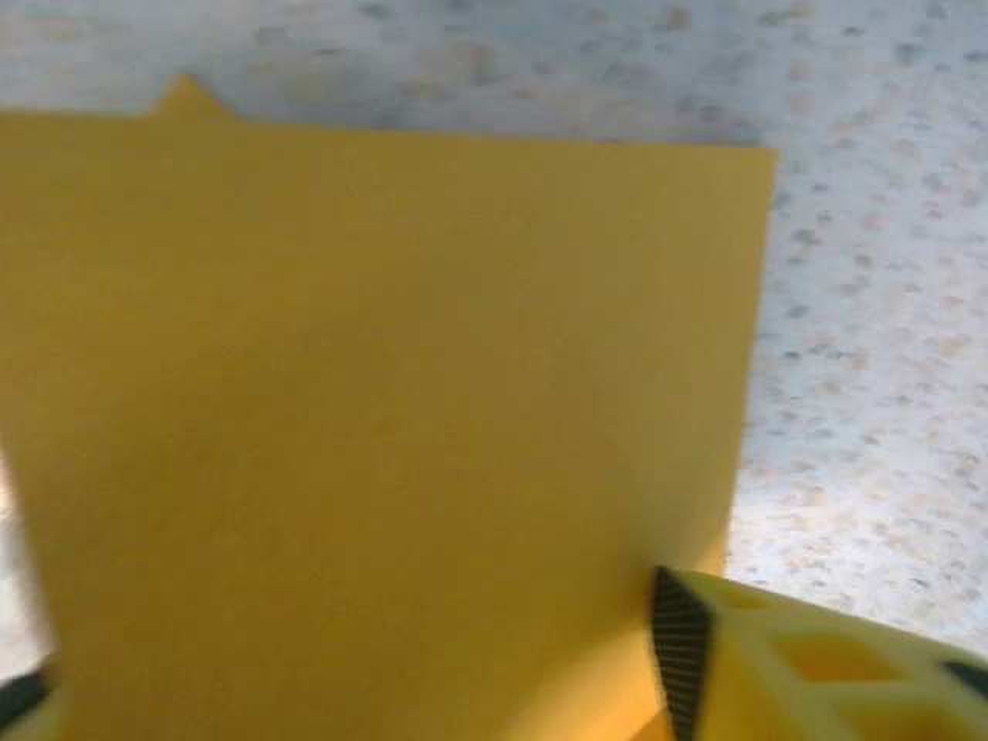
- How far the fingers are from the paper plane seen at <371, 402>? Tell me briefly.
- Looks like 0.048 m.
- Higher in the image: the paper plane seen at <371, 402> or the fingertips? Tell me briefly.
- In the image, the paper plane seen at <371, 402> appears higher than the fingertips.
